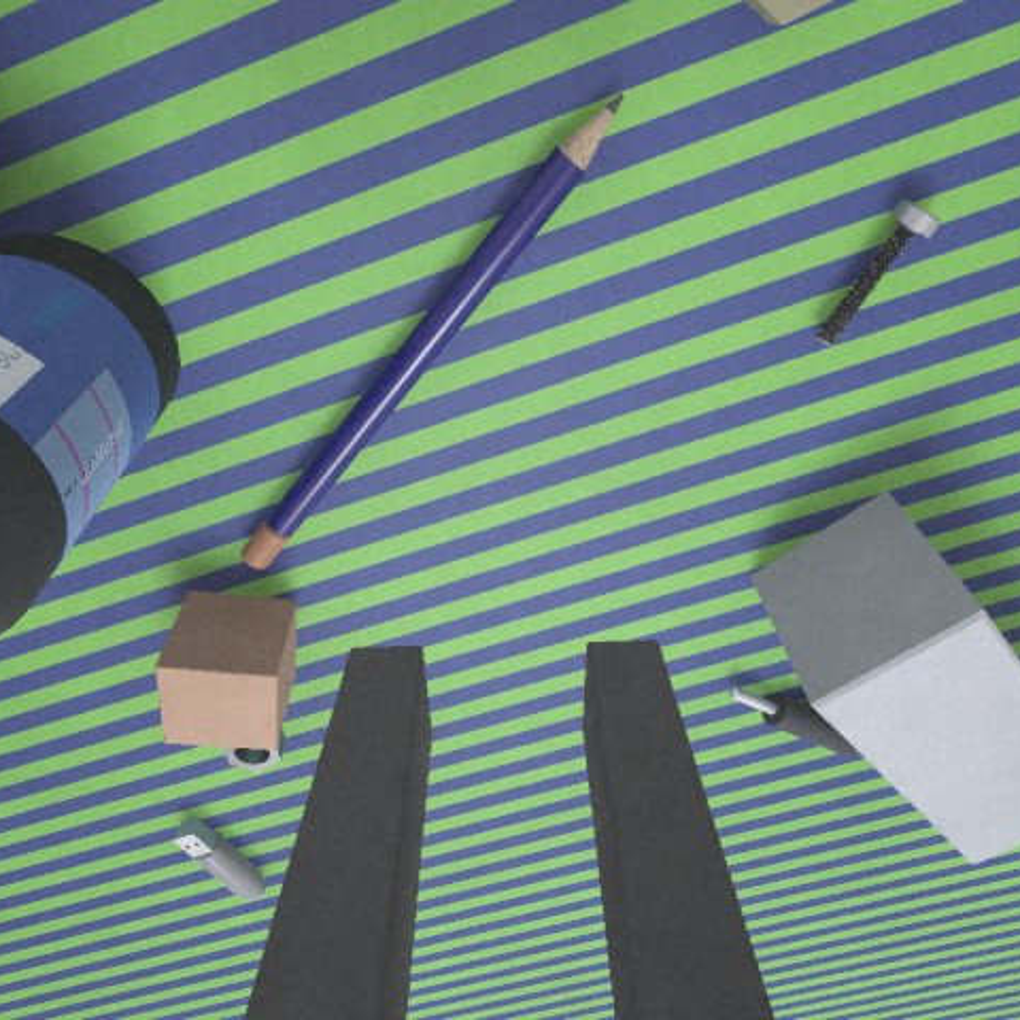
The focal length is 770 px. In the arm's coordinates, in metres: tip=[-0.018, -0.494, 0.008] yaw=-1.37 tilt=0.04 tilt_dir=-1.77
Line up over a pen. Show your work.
Pen: pixel (432, 332)
Where the gripper would land: (488, 377)
Error right in the picture: about -0.011 m
Error up in the picture: about 0.015 m
Picture right, in the arm's axes = (cos(yaw), sin(yaw)) = (cos(-1.37), sin(-1.37)) = (0.199, -0.980)
Picture up, in the arm's axes = (-sin(yaw), cos(yaw)) = (0.980, 0.199)
Move = error right * picture right + error up * picture up = -0.011 * (0.199, -0.980) + 0.015 * (0.980, 0.199) = (0.013, 0.014) m
Goal = tip + move = (-0.018, -0.494) + (0.013, 0.014) = (-0.005, -0.480) m
Length of the move = sqrt(0.013^2 + 0.014^2) = 0.019 m
Lined up before the move (within 0.02 m)? 0.019 < 0.02, so yes
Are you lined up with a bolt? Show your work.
Bolt: pixel (878, 266)
Where the gripper would land: (488, 377)
Error right in the picture: about 0.085 m
Error up in the picture: about 0.026 m
Picture right, in the arm's axes = (cos(yaw), sin(yaw)) = (cos(-1.37), sin(-1.37)) = (0.199, -0.980)
Picture up, in the arm's axes = (-sin(yaw), cos(yaw)) = (0.980, 0.199)
Move = error right * picture right + error up * picture up = 0.085 * (0.199, -0.980) + 0.026 * (0.980, 0.199) = (0.042, -0.078) m
Goal = tip + move = (-0.018, -0.494) + (0.042, -0.078) = (0.024, -0.572) m
Length of the move = sqrt(0.042^2 + (-0.078)^2) = 0.089 m
Lined up (within 0.02 m)? 0.089 >= 0.02, so no
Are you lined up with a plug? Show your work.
Plug: pixel (795, 719)
Where the gripper would land: (488, 377)
Error right in the picture: about 0.094 m
Error up in the picture: about -0.117 m
Picture right, in the arm's axes = (cos(yaw), sin(yaw)) = (cos(-1.37), sin(-1.37)) = (0.199, -0.980)
Picture up, in the arm's axes = (-sin(yaw), cos(yaw)) = (0.980, 0.199)
Move = error right * picture right + error up * picture up = 0.094 * (0.199, -0.980) + (-0.117) * (0.980, 0.199) = (-0.096, -0.115) m
Goal = tip + move = (-0.018, -0.494) + (-0.096, -0.115) = (-0.114, -0.609) m
Length of the move = sqrt((-0.096)^2 + (-0.115)^2) = 0.150 m
Lined up (within 0.02 m)? 0.150 >= 0.02, so no
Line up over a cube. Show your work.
Cube: pixel (228, 670)
Where the gripper would land: (488, 377)
Error right in the picture: about -0.067 m
Error up in the picture: about -0.064 m
Picture right, in the arm's axes = (cos(yaw), sin(yaw)) = (cos(-1.37), sin(-1.37)) = (0.199, -0.980)
Picture up, in the arm's axes = (-sin(yaw), cos(yaw)) = (0.980, 0.199)
Move = error right * picture right + error up * picture up = -0.067 * (0.199, -0.980) + (-0.064) * (0.980, 0.199) = (-0.076, 0.053) m
Goal = tip + move = (-0.018, -0.494) + (-0.076, 0.053) = (-0.094, -0.441) m
Length of the move = sqrt((-0.076)^2 + 0.053^2) = 0.093 m
Lined up before the move (within 0.02 m)? 0.093 >= 0.02, so no
